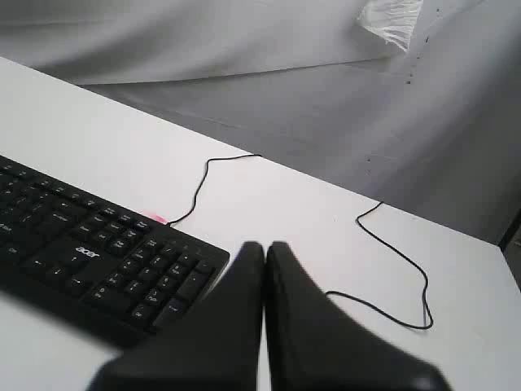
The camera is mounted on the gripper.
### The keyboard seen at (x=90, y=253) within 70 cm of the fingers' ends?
Yes

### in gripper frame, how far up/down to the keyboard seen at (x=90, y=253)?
Down: 11.8 cm

